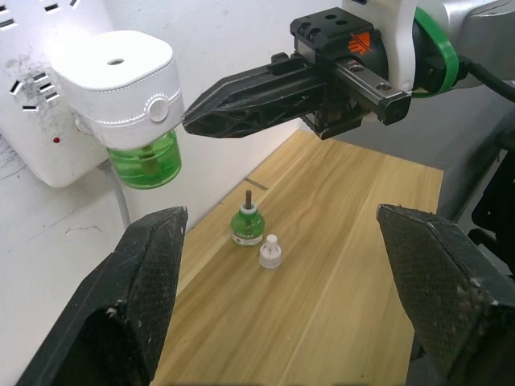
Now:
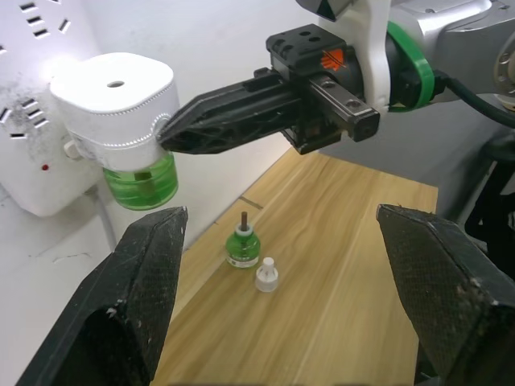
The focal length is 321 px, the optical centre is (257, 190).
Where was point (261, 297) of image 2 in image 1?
[264, 273]
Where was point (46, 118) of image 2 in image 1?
[57, 92]
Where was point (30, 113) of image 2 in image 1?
[42, 87]
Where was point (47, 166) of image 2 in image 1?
[58, 139]
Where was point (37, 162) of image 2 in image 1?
[49, 135]
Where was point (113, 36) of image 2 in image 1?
[119, 14]
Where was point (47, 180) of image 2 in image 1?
[58, 152]
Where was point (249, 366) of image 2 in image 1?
[252, 336]
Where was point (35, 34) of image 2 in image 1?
[45, 8]
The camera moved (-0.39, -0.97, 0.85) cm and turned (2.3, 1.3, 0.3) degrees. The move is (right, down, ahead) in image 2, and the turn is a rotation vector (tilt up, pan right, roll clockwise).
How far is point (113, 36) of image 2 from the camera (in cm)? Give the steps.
In image 1: (119, 14)
Lens distortion: small
With the camera's turn undone = (119, 14) rotated by (-2.3, -1.3, -0.3) degrees = (112, 29)
Disparity in y = 29 − 36 = -7 px, too small to triangulate
Depth by eye ≈ 23.9 cm
